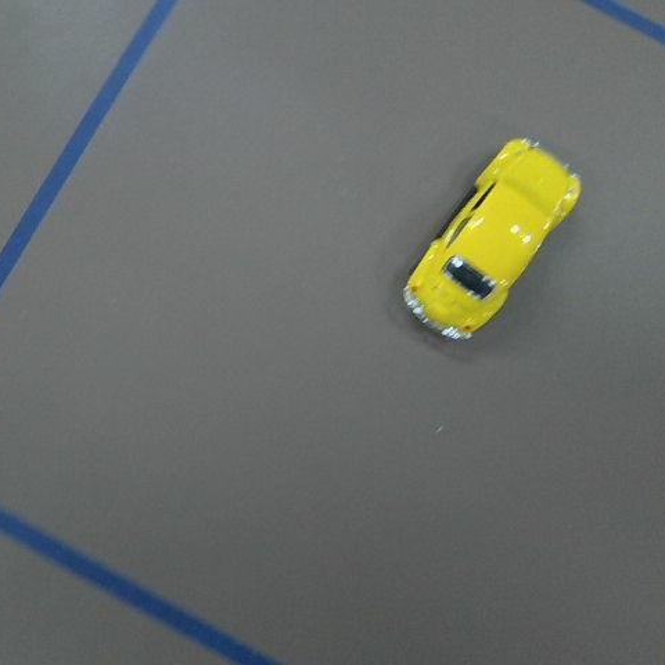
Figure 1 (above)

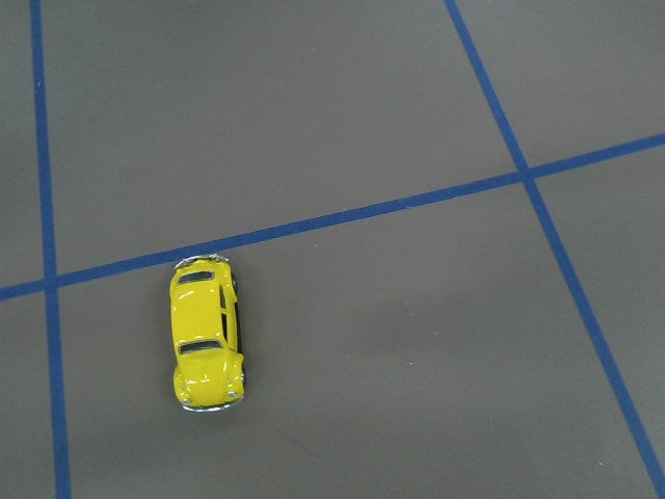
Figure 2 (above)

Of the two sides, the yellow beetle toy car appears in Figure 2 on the left.
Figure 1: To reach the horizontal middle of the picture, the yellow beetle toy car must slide left.
